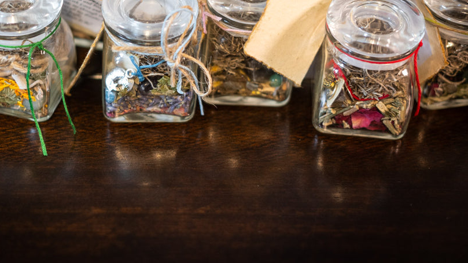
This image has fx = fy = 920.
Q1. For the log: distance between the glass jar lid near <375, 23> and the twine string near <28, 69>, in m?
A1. 0.147

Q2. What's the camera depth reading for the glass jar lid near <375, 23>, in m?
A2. 0.388

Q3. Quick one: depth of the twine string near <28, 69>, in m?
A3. 0.389

